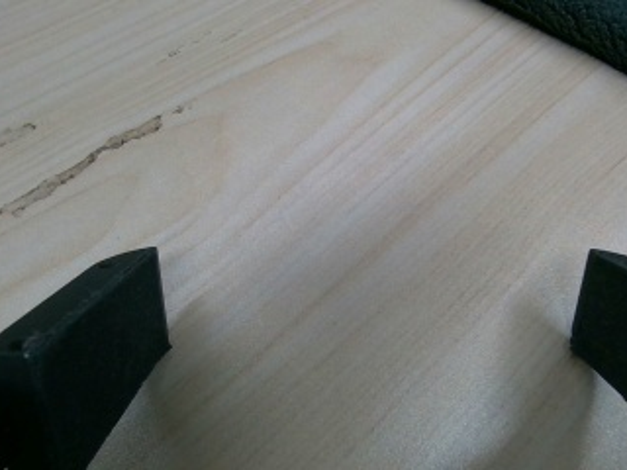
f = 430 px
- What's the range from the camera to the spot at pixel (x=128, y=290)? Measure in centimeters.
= 7.6
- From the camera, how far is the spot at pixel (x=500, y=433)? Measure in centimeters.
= 8.9
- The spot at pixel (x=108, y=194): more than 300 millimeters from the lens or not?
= no
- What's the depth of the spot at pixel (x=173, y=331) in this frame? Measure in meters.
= 0.102
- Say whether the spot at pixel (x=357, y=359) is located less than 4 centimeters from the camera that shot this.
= no
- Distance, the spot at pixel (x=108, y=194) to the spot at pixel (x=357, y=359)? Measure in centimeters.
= 8.0
